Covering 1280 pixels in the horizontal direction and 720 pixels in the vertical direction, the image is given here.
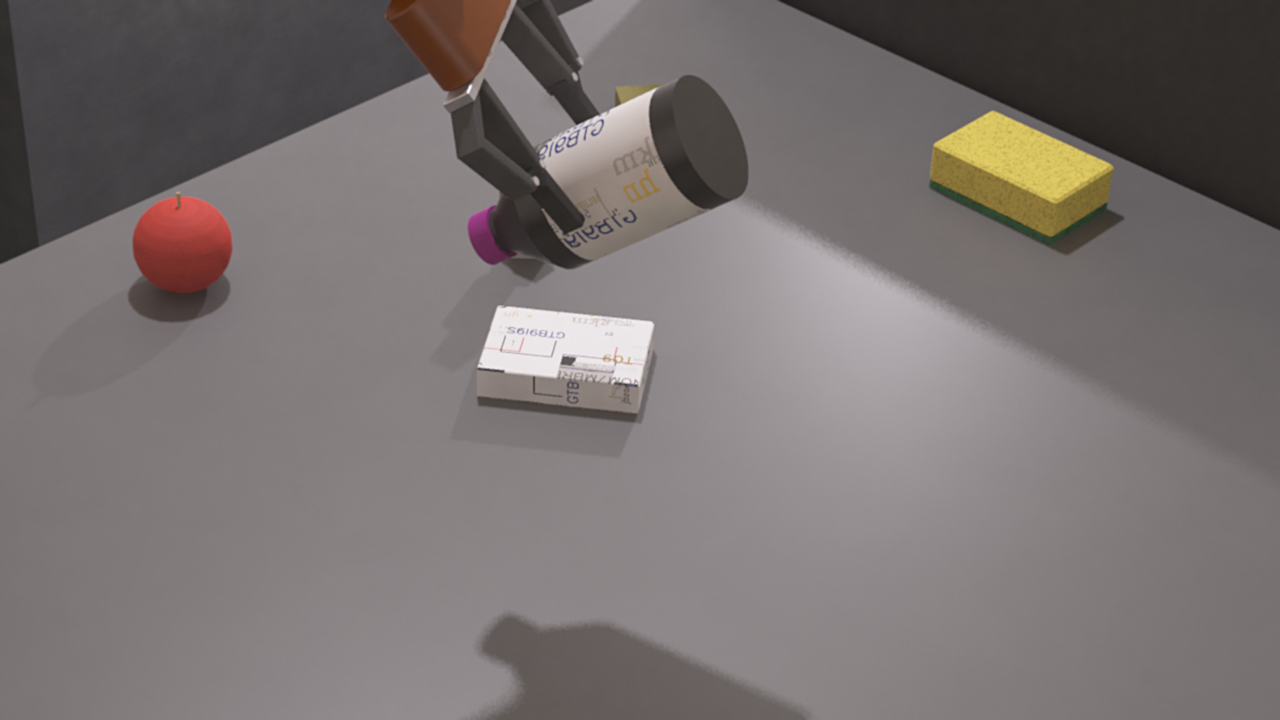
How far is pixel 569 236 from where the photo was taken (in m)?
1.322

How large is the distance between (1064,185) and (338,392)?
20.69 inches

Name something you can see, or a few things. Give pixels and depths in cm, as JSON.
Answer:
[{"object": "bottle", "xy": [625, 178], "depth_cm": 129.4}]

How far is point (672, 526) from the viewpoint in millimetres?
1482

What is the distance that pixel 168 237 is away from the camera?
1.625 m

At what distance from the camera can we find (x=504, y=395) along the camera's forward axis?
1.576m

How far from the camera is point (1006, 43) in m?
1.898

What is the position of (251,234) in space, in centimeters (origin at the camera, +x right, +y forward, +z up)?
(-26.5, 172.4, 8.6)

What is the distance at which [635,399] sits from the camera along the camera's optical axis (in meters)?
1.564

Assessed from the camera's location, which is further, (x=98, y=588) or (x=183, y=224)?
(x=183, y=224)

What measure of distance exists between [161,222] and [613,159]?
445 mm

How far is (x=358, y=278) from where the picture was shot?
168.4 cm

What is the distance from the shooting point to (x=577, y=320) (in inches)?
63.53

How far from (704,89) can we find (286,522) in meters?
0.371

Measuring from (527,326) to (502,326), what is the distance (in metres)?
0.016

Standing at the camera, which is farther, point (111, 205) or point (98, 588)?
point (111, 205)

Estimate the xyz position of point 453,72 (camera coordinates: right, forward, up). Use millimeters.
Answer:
(-93, 1257, 143)

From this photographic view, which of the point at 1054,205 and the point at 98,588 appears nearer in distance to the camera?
the point at 98,588
